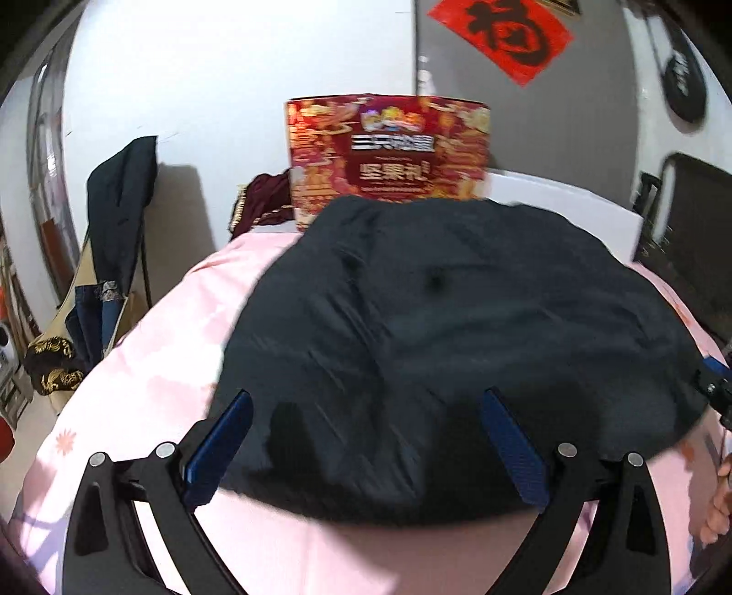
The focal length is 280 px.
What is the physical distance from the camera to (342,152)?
47.3 centimetres

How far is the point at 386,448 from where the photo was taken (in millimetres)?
115

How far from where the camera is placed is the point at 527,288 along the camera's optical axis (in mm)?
162

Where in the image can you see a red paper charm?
[503,34]

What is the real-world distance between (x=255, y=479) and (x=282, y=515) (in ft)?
0.14

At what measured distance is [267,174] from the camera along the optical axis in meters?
0.65

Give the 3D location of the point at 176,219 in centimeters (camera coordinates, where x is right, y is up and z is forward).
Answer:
(-63.9, 30.5, 75.4)

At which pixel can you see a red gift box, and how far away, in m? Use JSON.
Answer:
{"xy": [389, 155], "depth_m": 0.475}

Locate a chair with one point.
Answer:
(121, 201)

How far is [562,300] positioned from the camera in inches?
5.97

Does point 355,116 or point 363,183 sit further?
point 363,183

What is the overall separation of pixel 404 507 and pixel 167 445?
97 mm

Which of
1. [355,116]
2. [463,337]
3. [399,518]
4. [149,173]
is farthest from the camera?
[149,173]

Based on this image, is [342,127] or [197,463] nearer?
[197,463]

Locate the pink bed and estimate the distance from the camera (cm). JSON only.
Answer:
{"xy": [151, 375], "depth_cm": 21.1}

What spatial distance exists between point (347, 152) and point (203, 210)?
0.54 m

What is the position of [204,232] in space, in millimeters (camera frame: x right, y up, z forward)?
(-522, 252, 774)

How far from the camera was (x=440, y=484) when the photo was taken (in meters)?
0.10

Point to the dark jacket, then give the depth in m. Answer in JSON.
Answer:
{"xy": [457, 330], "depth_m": 0.154}

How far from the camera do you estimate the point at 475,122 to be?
427 mm

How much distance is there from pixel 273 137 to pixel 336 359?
2.337ft

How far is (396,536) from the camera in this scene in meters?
0.12
